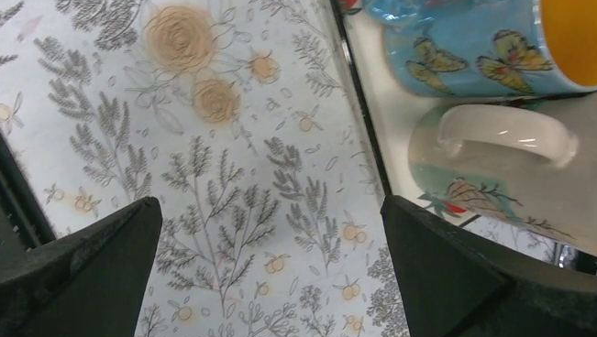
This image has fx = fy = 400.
What's the distance from my viewpoint to pixel (231, 74)? A rough figure will do.
That's 10 in.
Am I right that the tray at (387, 119) is closer to the camera than pixel (564, 62), or not?
nope
Order pixel (204, 196) and pixel (111, 325) by distance to the camera: which is closest?
Pixel (111, 325) is the nearer one.
Is pixel (133, 298) farther from the camera than pixel (465, 8), or is it the other way around?
Probably pixel (465, 8).
What depth would a depth sensor at the camera report for pixel (530, 38)? A rough figure will do.
7 in from the camera.
How far is the tray at (387, 119) located from pixel (111, 325)? A rough figure will do.
About 9 in, straight-line.
What's the straight distance from pixel (231, 74) over to pixel (530, 38)? A rough figure will do.
Roughly 6 in.
Pixel (465, 8) and pixel (204, 196): distance? A rough figure will do.
Straight line: 7 in.
